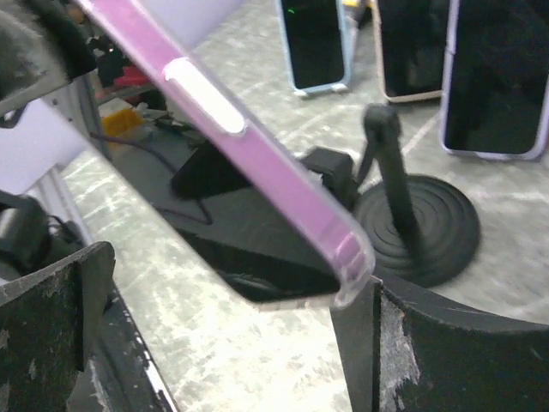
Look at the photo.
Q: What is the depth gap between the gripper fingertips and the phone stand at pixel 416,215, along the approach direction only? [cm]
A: 12.4 cm
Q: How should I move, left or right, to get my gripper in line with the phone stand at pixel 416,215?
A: Right
